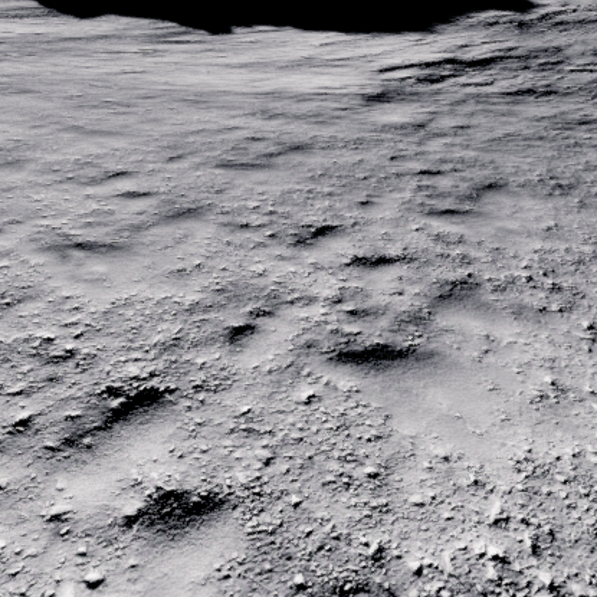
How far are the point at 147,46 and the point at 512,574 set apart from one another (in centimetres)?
2647

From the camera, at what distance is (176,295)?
207 inches

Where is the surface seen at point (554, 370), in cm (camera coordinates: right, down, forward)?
(253, 70, 491)

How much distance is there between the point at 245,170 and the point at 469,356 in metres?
5.80

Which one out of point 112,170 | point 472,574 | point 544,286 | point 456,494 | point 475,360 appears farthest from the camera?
point 112,170

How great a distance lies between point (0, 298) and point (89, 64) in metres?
17.5

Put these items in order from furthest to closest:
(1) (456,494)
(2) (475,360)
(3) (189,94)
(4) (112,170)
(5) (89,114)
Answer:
(3) (189,94) → (5) (89,114) → (4) (112,170) → (2) (475,360) → (1) (456,494)

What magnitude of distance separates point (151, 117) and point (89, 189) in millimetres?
5121

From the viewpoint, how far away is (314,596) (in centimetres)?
282

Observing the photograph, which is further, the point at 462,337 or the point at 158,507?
the point at 462,337

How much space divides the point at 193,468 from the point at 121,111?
11525 mm

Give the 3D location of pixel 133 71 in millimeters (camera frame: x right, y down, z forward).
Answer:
(-6612, -9077, 17310)

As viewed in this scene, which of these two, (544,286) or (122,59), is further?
(122,59)

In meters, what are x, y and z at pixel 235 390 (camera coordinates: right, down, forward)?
(-0.58, 0.81, 4.11)

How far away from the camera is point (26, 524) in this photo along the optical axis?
9.50ft

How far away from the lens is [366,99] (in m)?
14.9

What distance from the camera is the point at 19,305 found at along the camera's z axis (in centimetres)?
477

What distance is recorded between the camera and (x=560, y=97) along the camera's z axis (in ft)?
51.5

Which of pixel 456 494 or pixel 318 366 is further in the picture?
pixel 318 366

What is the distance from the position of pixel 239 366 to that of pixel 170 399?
0.74 meters

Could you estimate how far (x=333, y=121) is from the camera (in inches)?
492

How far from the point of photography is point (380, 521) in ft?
10.7

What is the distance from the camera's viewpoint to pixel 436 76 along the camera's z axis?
18032 millimetres
